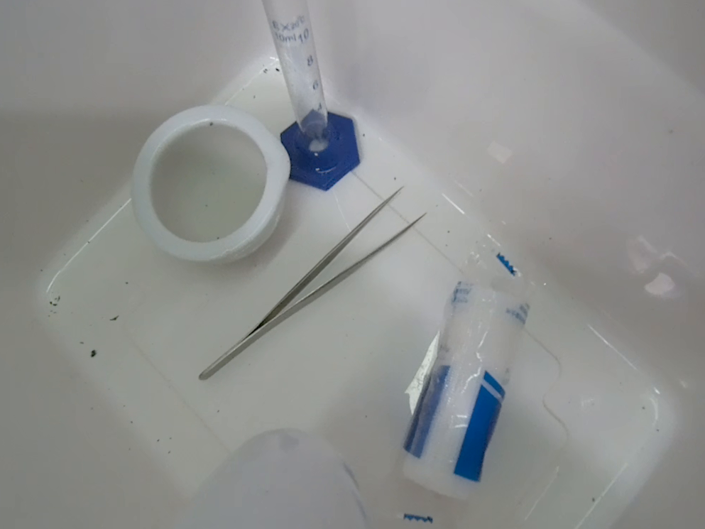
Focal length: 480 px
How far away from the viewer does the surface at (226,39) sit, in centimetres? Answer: 25.6 centimetres or so.
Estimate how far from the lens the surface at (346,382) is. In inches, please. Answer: About 8.9 inches.
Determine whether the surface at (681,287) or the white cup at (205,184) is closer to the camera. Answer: The surface at (681,287) is in front.
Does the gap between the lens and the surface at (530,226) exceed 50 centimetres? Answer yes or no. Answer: No.
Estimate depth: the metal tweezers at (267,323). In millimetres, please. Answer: I'd say 234 millimetres.
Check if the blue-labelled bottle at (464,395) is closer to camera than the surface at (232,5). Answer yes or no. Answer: Yes.
